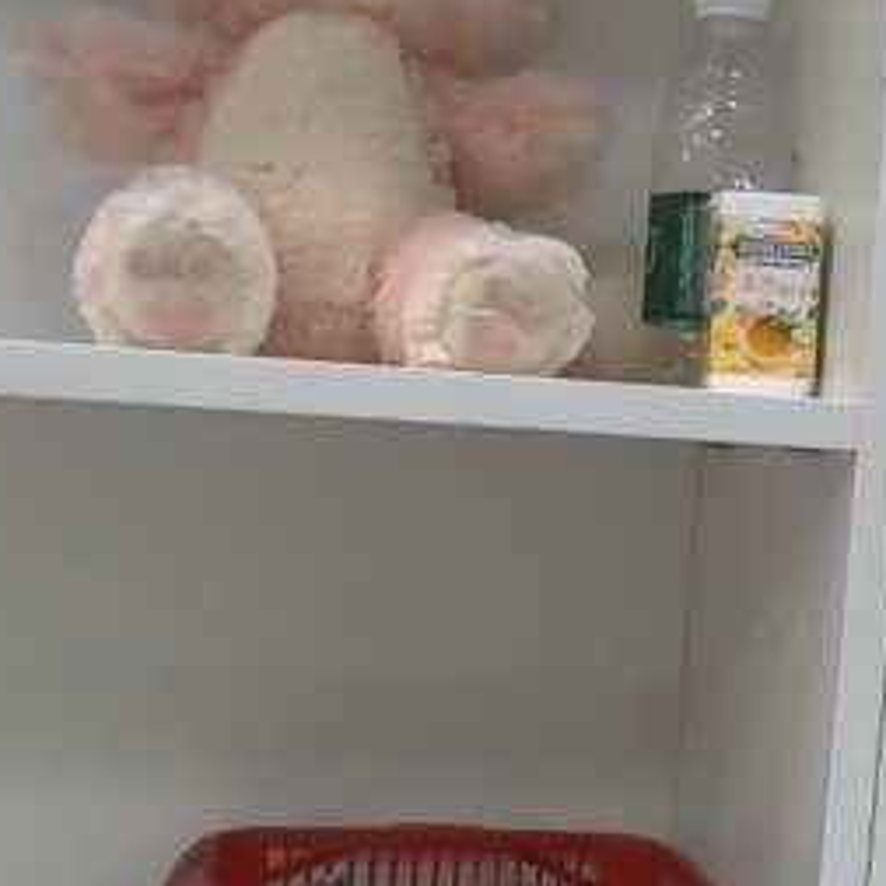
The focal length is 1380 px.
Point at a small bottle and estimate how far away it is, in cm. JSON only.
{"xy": [719, 141], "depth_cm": 56.9}
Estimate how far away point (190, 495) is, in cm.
68.8
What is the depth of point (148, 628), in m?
0.692
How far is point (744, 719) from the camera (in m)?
0.628
